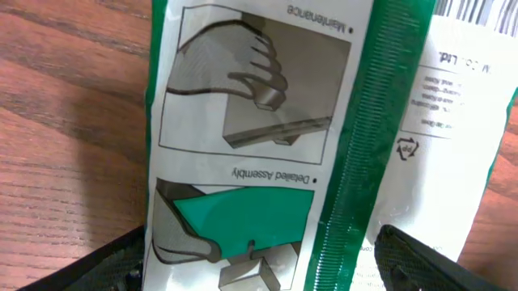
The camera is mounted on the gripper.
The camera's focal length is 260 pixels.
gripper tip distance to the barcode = 12 cm.
